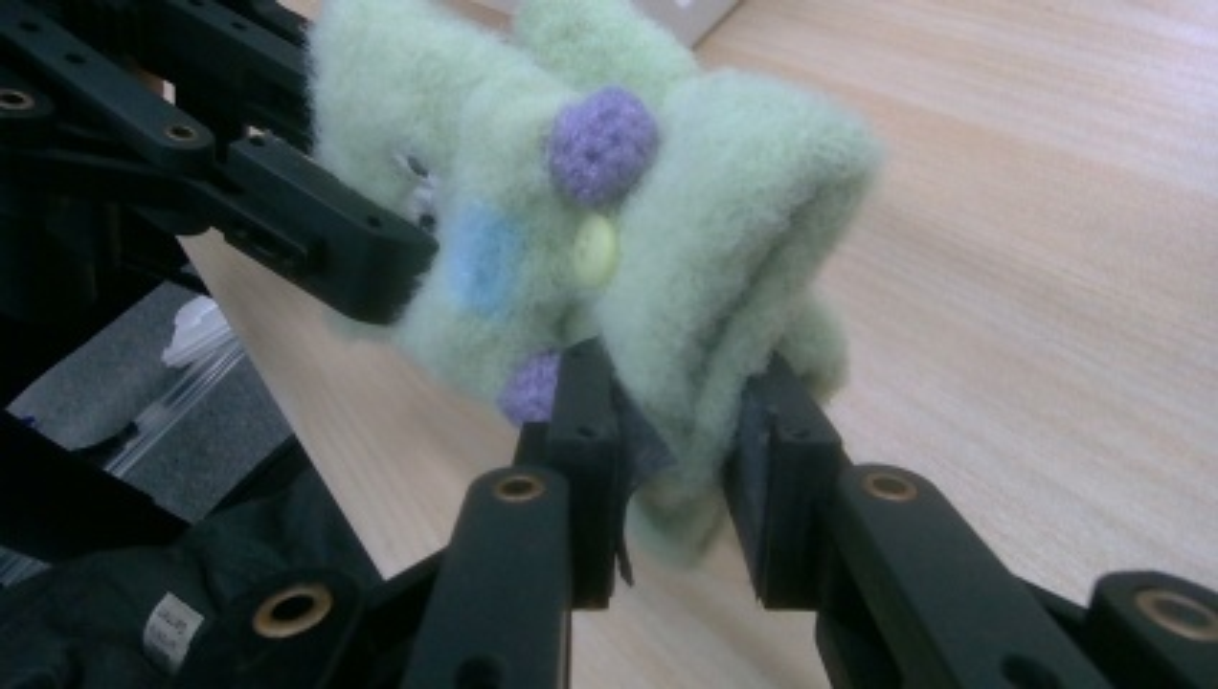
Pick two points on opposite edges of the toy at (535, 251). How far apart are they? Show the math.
True size ≈ 7.3 cm
Edge pixels: (438, 374), (691, 58)
Size in the image = sqrt((691 - 438)^2 + (374 - 58)^2) = 405 px
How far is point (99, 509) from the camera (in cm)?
39.0
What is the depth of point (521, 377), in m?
0.117
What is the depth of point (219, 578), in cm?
29.6
